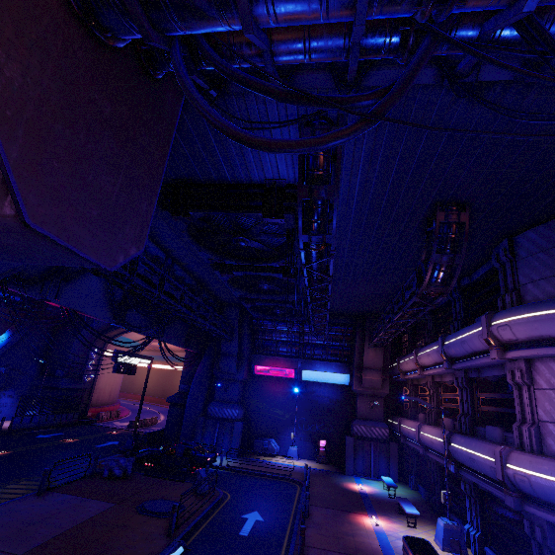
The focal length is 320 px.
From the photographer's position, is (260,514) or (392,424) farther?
(392,424)

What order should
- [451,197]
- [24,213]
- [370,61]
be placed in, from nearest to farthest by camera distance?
[24,213]
[370,61]
[451,197]

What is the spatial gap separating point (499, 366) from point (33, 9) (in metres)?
16.9

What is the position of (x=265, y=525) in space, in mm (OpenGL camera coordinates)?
(-577, -11401, -14240)

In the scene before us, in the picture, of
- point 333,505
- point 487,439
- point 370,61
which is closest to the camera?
point 370,61

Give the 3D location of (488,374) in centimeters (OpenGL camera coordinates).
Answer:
(934, -434, -1403)

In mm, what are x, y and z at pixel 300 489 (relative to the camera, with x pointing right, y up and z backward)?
(1494, -13818, -20299)

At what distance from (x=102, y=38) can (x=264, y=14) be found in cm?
257

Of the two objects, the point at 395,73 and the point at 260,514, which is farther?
the point at 260,514

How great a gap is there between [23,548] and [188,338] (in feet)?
59.9

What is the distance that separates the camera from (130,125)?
586cm

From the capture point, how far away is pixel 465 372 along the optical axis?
1566 cm

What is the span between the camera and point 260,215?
11.2m

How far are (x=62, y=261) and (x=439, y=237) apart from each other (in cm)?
1146

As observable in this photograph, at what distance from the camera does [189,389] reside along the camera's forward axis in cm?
3125

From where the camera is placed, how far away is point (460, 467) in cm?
1447

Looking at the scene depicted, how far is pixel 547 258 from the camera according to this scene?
11136 millimetres

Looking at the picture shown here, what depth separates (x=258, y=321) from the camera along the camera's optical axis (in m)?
30.0

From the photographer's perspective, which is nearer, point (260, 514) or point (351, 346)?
point (260, 514)

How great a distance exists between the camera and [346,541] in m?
13.2

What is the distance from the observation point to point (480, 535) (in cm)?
1339

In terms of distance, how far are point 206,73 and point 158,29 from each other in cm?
263

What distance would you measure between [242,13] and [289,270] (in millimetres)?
13012
